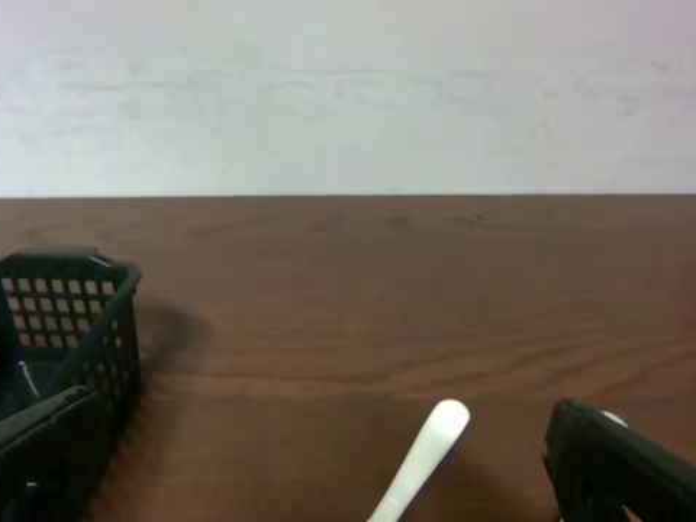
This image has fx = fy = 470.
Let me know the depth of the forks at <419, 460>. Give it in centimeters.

28.3 cm

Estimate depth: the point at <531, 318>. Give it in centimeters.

40.6 cm

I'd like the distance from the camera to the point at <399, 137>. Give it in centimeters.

57.7 cm

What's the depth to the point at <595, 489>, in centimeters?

8.3 cm

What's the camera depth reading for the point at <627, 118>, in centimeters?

58.5 cm

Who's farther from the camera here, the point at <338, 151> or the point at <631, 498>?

the point at <338, 151>

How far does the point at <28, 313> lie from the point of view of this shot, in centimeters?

31.5 cm

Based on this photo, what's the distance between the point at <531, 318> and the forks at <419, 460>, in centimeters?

18.0 cm

